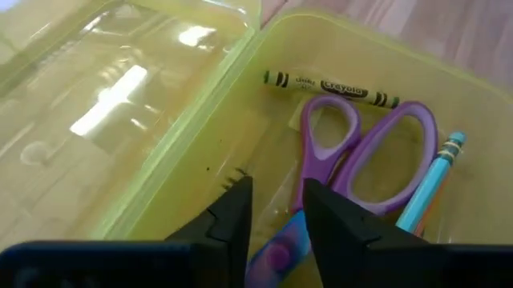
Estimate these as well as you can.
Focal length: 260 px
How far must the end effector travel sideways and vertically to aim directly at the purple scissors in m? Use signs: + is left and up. (0.000, -0.028)
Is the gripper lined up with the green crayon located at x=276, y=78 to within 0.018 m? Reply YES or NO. NO
